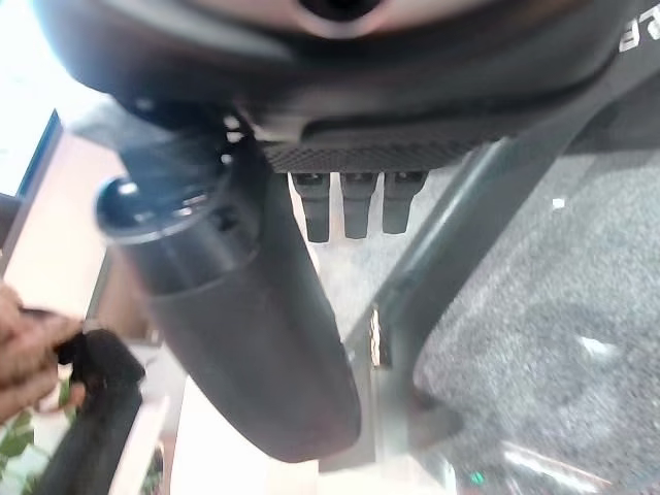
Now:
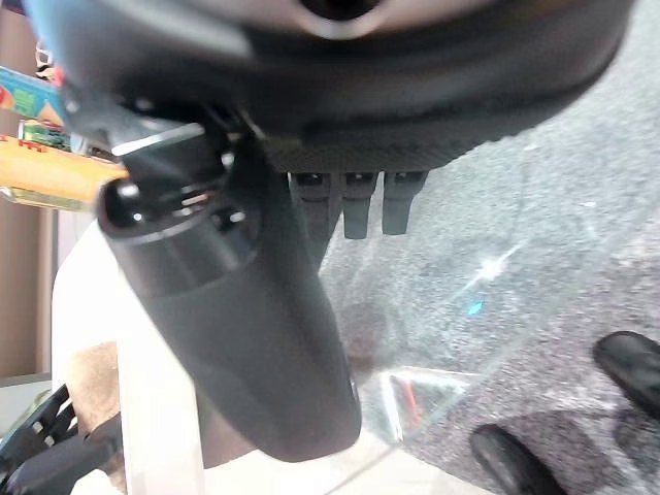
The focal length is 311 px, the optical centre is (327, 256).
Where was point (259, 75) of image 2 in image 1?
on the gripper
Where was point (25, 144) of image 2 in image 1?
hidden
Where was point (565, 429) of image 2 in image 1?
out of view
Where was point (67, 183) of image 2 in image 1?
hidden
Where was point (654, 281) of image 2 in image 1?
out of view
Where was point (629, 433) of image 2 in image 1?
out of view
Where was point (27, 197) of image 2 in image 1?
hidden
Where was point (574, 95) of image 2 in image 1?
on the gripper
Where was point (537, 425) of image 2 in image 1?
out of view
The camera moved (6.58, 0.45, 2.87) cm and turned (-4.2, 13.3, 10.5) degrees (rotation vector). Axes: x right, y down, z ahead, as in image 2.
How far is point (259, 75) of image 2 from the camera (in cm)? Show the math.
Same point in image 1: it moves with the camera, so can't triangulate
Estimated depth ≈ 4.7 cm
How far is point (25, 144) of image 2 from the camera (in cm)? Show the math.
Same point in image 1: hidden, so can't triangulate
Estimated depth ≈ 40.0 cm
